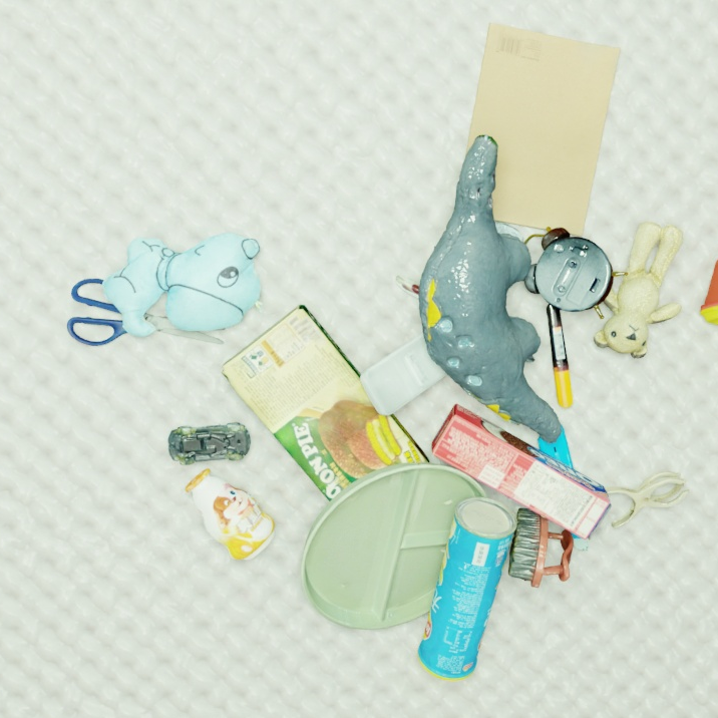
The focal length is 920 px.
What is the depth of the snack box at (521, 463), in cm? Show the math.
Edge pixels: (440, 428), (601, 520)
Actual span across the view ≈ 21.2 cm
Span in pixels = √((601 - 440)² + (520 - 428)²) = 185 px
Distance = focal length · actual span / span in pixels = 920 · 21.2 / 185 = 105.4 cm
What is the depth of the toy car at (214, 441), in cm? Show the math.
Edge pixels: (168, 447), (251, 441)
Actual span across the view ≈ 9.3 cm
Span in pixels = √((251 - 168)² + (447 - 441)²) = 83 px
Distance = focal length · actual span / span in pixels = 920 · 9.3 / 83 = 103.1 cm
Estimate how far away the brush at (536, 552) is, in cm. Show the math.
Edge pixels: (533, 511), (533, 587)
Actual span across the view ≈ 8.4 cm
Span in pixels = 587 - 511 = 76 px
Distance = focal length · actual span / span in pixels = 920 · 8.4 / 76 = 101.7 cm
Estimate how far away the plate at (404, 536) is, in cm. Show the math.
Edge pixels: (426, 463), (346, 627)
Actual span across the view ≈ 20.5 cm
Span in pixels = √((426 - 346)² + (627 - 463)²) = 182 px
Distance = focal length · actual span / span in pixels = 920 · 20.5 / 182 = 103.6 cm
